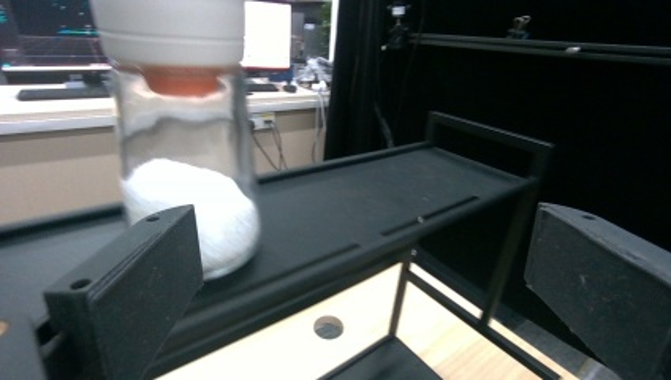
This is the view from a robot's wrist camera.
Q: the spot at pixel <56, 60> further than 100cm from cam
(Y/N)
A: Y
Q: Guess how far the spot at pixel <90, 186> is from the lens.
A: The camera is 136.9cm from the spot at pixel <90, 186>.
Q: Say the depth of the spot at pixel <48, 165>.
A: The spot at pixel <48, 165> sits about 126.6cm away.
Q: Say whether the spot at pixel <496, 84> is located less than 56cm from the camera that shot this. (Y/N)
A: N
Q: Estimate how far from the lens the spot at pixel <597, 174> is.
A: About 86.7cm.
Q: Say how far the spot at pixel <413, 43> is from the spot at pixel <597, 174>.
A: Estimated: 72.8cm.
